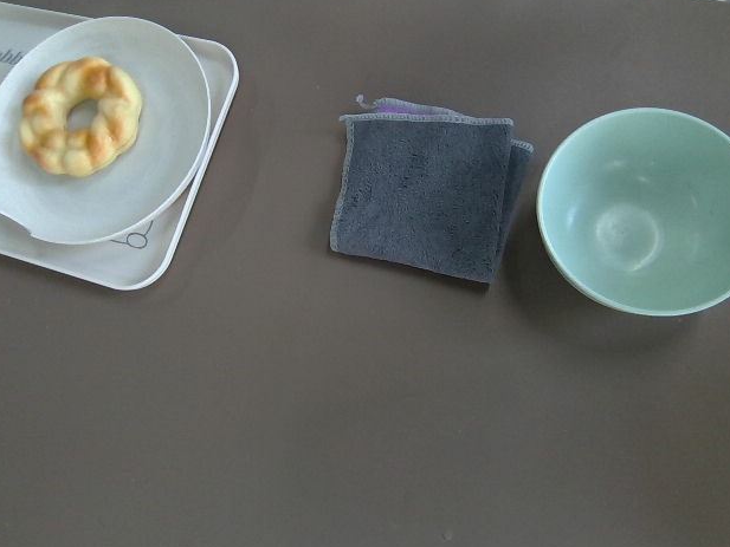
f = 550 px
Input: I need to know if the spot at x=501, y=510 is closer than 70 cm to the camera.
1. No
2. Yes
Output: 2
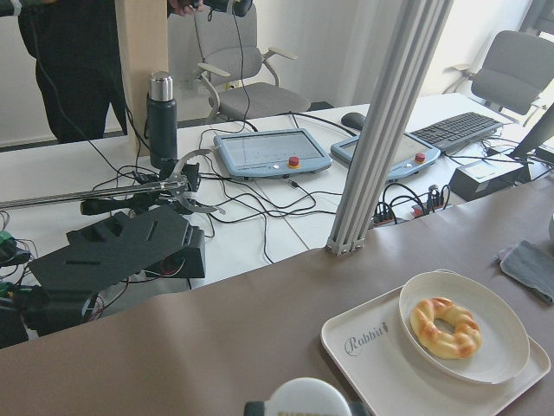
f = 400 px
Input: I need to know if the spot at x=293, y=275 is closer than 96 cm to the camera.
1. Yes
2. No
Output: 1
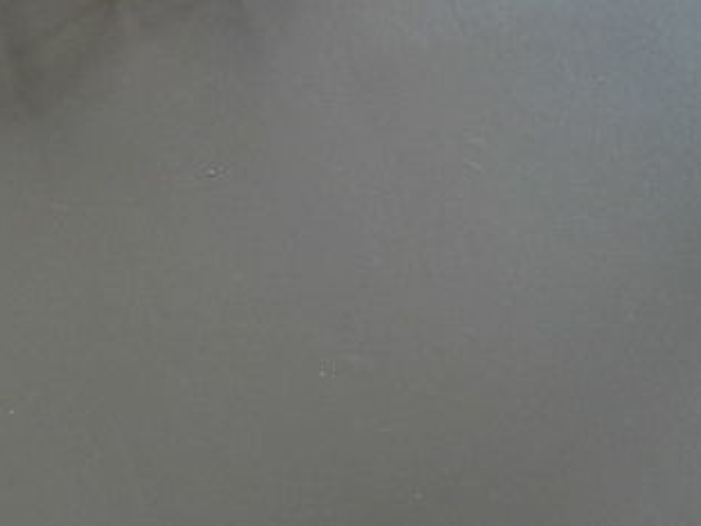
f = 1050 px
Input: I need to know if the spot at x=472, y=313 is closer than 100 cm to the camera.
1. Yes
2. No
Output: 1
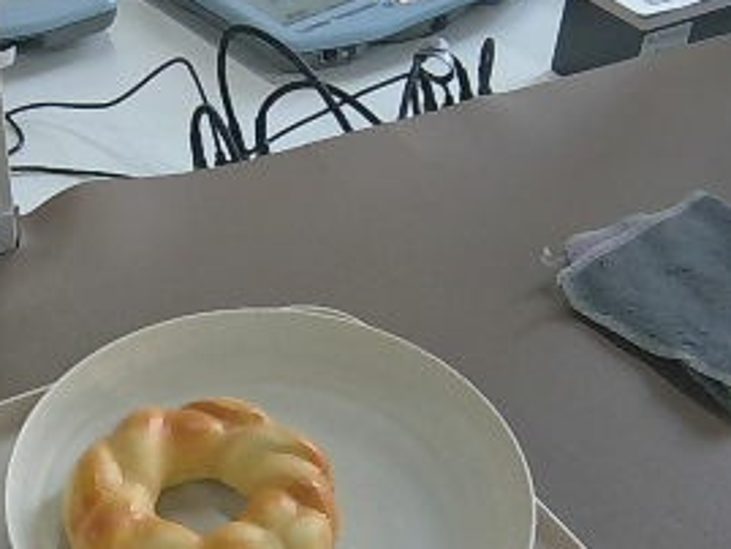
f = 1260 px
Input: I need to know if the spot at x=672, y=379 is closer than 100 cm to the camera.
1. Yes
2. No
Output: 1
